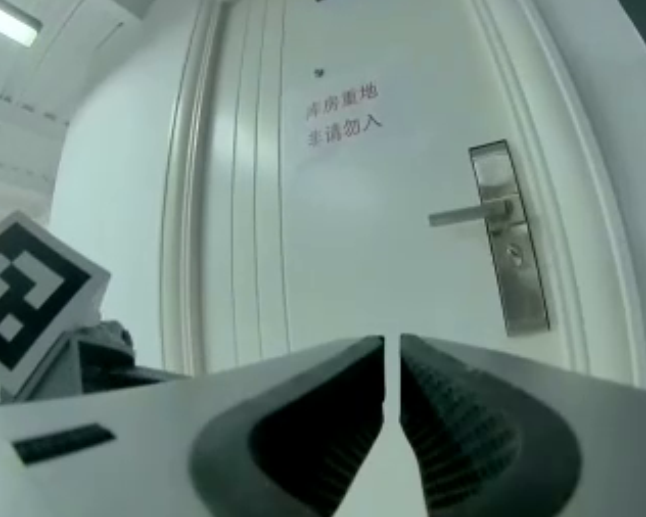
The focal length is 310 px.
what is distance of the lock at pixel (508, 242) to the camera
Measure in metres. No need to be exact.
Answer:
about 0.44 m
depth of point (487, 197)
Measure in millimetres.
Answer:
about 460 mm
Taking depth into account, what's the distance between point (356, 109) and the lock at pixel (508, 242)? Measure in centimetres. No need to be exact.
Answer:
about 41 cm
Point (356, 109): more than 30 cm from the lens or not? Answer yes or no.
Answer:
yes
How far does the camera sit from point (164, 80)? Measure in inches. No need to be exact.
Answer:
about 39 in
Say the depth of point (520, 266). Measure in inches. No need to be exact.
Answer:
about 17 in
